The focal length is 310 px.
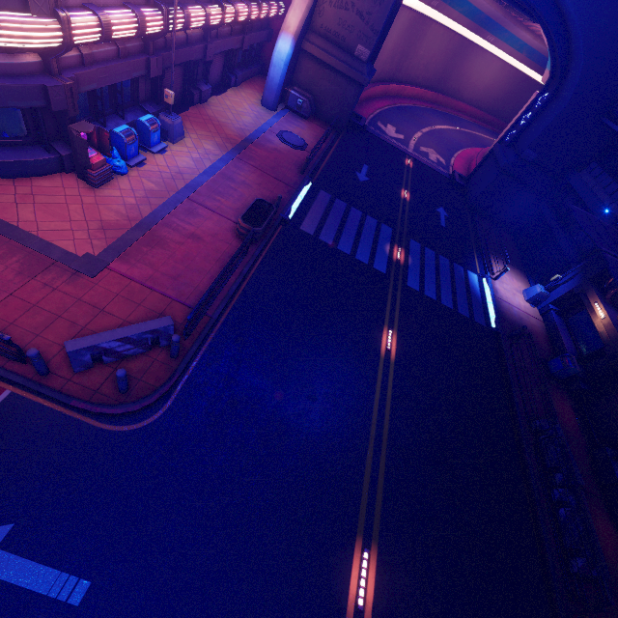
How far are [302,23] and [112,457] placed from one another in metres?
24.6

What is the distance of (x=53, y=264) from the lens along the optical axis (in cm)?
938

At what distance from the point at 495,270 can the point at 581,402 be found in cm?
904

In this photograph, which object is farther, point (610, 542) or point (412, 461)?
point (610, 542)

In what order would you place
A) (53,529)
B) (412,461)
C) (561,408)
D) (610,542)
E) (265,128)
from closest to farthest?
(53,529) → (412,461) → (610,542) → (561,408) → (265,128)

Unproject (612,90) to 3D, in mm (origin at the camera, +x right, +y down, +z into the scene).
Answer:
(19303, -13902, 19641)

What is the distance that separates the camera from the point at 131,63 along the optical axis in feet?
40.8

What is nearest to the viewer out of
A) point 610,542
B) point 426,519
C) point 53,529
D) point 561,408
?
point 53,529

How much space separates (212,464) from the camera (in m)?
8.07

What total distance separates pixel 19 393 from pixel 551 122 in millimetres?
31479

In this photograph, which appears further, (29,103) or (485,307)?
(485,307)

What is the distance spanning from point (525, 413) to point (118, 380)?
1562cm

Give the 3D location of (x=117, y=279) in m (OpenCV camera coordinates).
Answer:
(-6.13, -0.94, 9.88)

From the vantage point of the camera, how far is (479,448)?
462 inches

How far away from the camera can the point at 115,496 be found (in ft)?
22.9

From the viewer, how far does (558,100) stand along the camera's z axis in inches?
854

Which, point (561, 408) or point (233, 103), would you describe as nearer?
point (561, 408)

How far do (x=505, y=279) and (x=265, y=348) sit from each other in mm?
17952

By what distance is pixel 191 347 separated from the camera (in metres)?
9.52

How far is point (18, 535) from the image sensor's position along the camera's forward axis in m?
6.10

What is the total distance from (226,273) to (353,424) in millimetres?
7103

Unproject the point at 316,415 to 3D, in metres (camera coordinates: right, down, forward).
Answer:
(0.23, 3.45, 9.98)

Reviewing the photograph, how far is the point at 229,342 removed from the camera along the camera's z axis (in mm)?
10320
